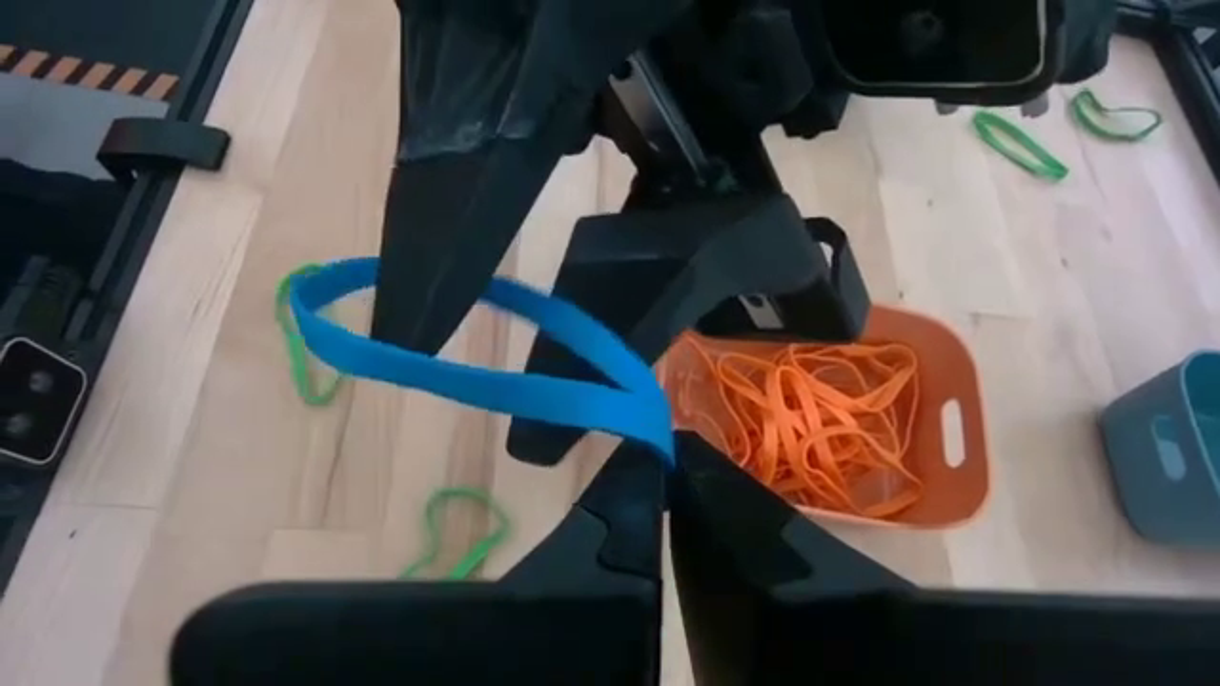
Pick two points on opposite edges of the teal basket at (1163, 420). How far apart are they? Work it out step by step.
True span ~ 8.9 cm
Edges: (1159, 374), (1159, 540)
Span in the image = 540 - 374 = 166 px
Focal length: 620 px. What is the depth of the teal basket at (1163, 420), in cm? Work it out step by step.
Depth = focal length * true span / span in the image = 620 * 8.9 / 166 = 33.2 cm
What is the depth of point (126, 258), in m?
0.304
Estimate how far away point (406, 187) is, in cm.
10.2
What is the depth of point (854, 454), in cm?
29.4
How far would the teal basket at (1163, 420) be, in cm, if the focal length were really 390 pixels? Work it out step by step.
Depth = focal length * true span / span in the image = 390 * 8.9 / 166 = 20.9 cm
